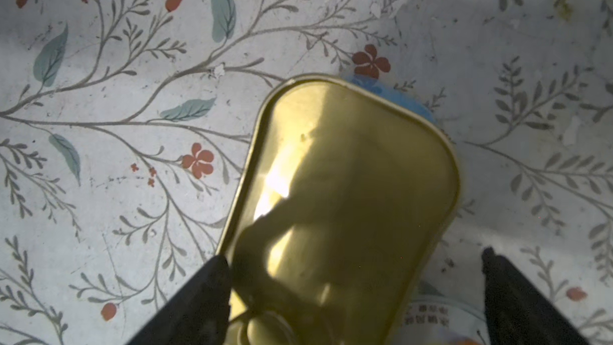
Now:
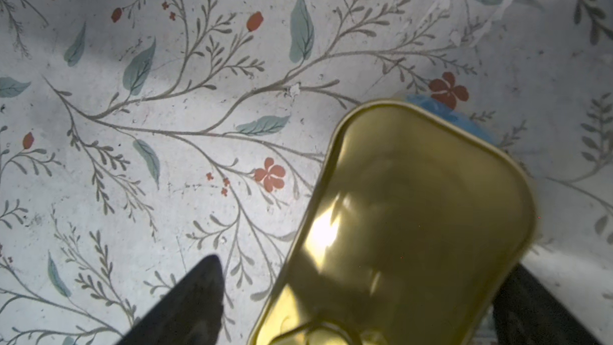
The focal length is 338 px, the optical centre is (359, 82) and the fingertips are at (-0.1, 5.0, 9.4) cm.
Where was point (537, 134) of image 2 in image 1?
[455, 100]
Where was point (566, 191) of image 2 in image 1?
[483, 154]
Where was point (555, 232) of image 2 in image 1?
[476, 194]
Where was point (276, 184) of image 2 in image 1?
[205, 169]
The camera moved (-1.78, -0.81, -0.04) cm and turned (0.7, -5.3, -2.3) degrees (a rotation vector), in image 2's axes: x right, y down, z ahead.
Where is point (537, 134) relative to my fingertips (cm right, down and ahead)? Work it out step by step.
In image 1: (455, 100)
Lens distortion: small
With the camera's turn undone = (455, 100) rotated by (-0.7, 5.3, 2.3) degrees = (489, 109)
Shift in x = 489 − 537 = -48 px
Pixels from centre = 489 − 359 = 130 px
Depth = (focal length × move right − pixels from centre × move ahead) / shift = (338 × (-1.78) − 130 × (-0.04)) / (-48) = (-601.64 − (-5.2)) / (-48) = -596.44 / (-48) = 12.4 cm
Right of the camera = (x − centre x) × depth / focal length = (537 − 359) × 12.4 / 338 = 6.5 cm
Down from the camera = (y − centre y) × depth / focal length = (134 − 82) × 12.4 / 338 = 1.9 cm
Offset = (right, down, depth) − fingertips = (6.5, 1.9, 12.4) − (-0.1, 5.0, 9.4) = (6.6, -3.1, 3.0) cm
Is that point where the fingertips would close? no
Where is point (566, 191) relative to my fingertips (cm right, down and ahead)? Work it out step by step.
In image 1: (483, 154)
Lens distortion: small
With the camera's turn undone = (483, 154) rotated by (-0.7, 5.3, 2.3) degrees = (517, 167)
Shift in x = 517 − 566 = -49 px
Pixels from centre = 517 − 359 = 158 px
Depth = (focal length × move right − pixels from centre × move ahead) / shift = (338 × (-1.78) − 158 × (-0.04)) / (-49) = (-601.64 − (-6.32)) / (-49) = -595.32 / (-49) = 12.1 cm
Right of the camera ≈ 7.4 cm
Down from the camera ≈ 3.7 cm
Offset = (right, down, depth) − fingertips = (7.4, 3.7, 12.1) − (-0.1, 5.0, 9.4) = (7.5, -1.3, 2.7) cm
Is that point where the fingertips would close? no
